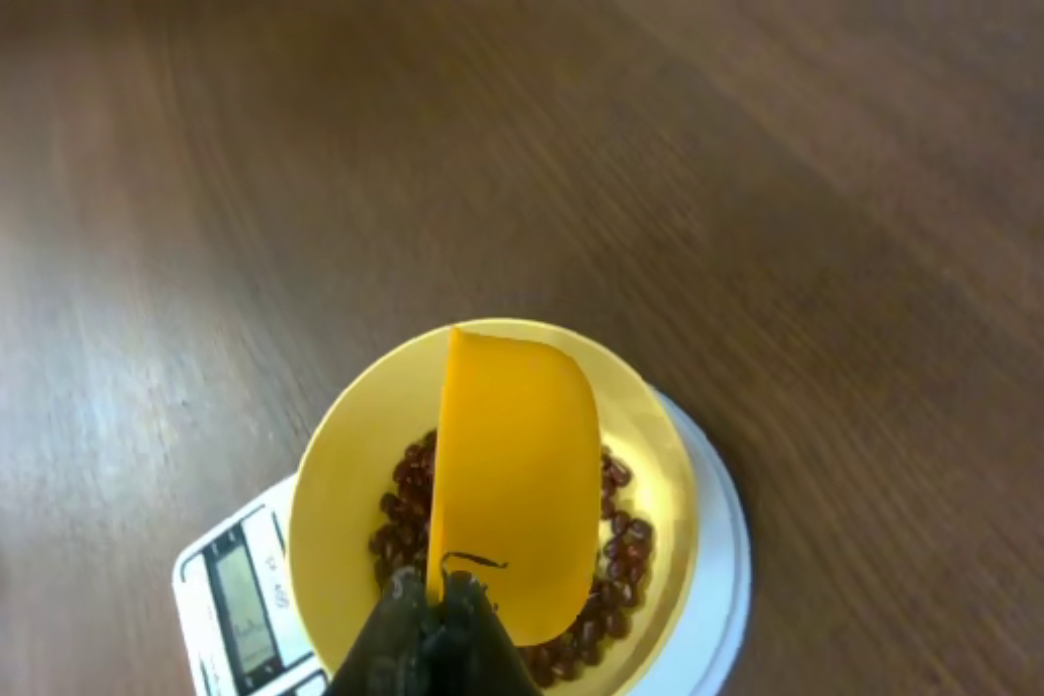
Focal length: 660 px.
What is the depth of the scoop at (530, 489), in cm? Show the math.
True size ~ 3.0 cm
Edges: (436, 482), (597, 495)
Size in pixels = sqrt((597 - 436)**2 + (495 - 482)**2) = 162 px
Distance from the camera = focal length * true size / size in pixels = 660 * 3.0 / 162 = 12.2 cm
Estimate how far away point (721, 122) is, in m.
0.32
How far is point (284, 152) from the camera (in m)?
0.42
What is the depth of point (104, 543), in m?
0.34
